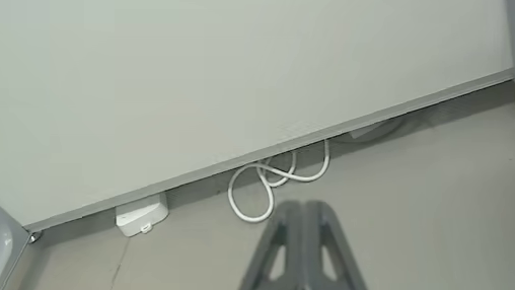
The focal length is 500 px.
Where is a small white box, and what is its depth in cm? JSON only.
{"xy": [144, 212], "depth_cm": 91.2}
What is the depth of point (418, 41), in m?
0.71
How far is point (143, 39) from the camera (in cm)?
69.0
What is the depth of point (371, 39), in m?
0.70
